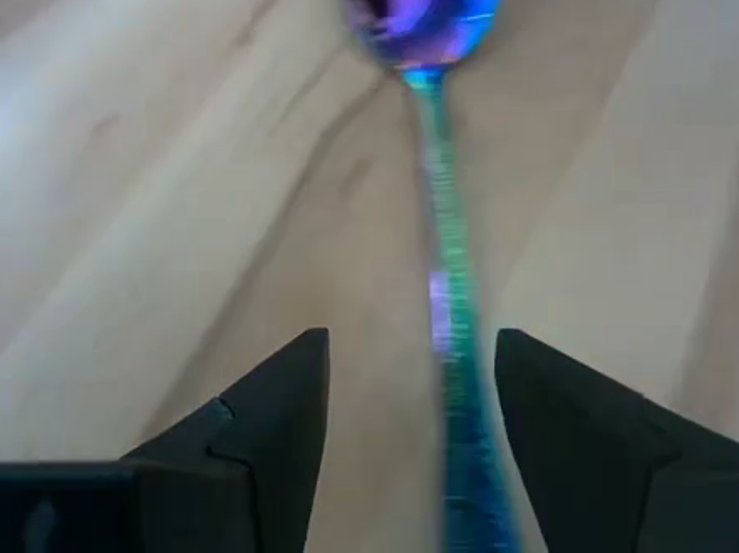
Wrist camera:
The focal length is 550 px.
Operator: What is the lateral distance, with direction, from the gripper tips to the textured teal handle (mm)? Format: JSON Positive means right.
Robot: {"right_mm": 13}
Operator: If I'm looking through this camera, how far away is the textured teal handle (mm)? Format: JSON
Robot: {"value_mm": 110}
